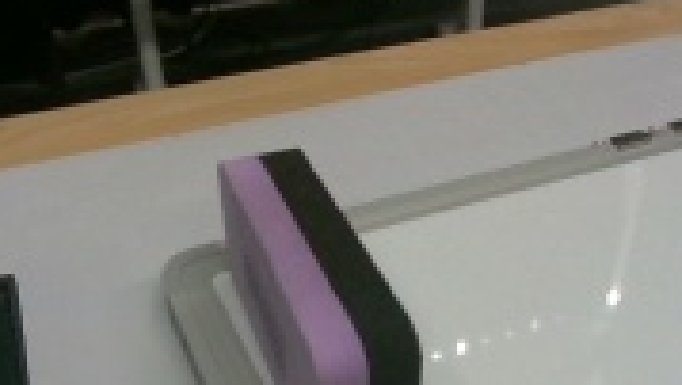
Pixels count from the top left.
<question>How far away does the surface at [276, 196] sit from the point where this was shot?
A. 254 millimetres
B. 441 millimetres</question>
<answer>A.</answer>
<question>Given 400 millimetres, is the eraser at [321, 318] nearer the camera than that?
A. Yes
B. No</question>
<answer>A.</answer>
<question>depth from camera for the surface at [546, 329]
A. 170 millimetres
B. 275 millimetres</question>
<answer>B.</answer>
